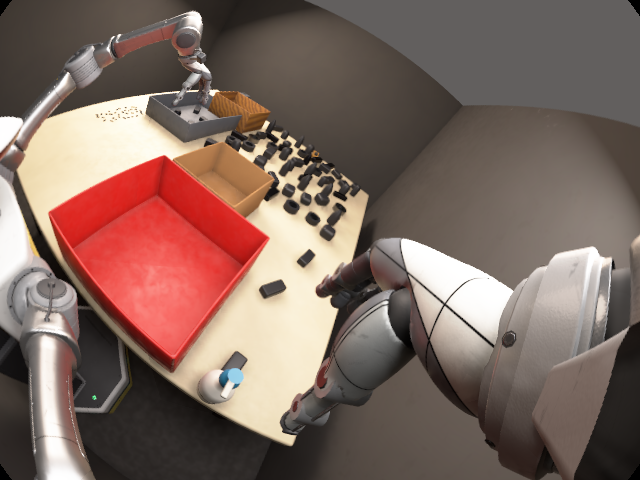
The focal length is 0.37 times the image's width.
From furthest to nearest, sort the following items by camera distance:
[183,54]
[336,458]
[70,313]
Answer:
[336,458], [183,54], [70,313]

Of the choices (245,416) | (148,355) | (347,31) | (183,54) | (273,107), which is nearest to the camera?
(183,54)

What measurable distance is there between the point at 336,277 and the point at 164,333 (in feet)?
2.227

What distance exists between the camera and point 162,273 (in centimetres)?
68.7

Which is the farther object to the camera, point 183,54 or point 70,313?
point 183,54

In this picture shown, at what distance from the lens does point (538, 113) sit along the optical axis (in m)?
0.736

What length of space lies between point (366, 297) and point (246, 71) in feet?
11.031

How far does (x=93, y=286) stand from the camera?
38.2cm

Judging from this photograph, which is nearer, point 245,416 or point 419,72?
point 245,416

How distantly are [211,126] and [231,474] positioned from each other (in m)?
2.158

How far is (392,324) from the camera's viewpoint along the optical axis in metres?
0.079

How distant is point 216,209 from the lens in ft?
2.650

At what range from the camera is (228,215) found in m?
0.806

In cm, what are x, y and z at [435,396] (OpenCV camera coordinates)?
(34.3, 46.5, 53.2)

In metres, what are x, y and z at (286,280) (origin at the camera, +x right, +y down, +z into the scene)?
(-0.148, 0.178, 1.020)

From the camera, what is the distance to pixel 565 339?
0.023m

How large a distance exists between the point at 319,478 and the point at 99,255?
1.148m

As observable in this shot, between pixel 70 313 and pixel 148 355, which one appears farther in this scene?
pixel 148 355

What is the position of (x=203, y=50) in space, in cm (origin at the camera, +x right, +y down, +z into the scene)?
(-162.0, -263.5, 223.5)

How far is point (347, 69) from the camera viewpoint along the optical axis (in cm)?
220.2

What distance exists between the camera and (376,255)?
0.394 feet

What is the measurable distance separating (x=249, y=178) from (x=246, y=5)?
2968 millimetres

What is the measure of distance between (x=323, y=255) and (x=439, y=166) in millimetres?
1254
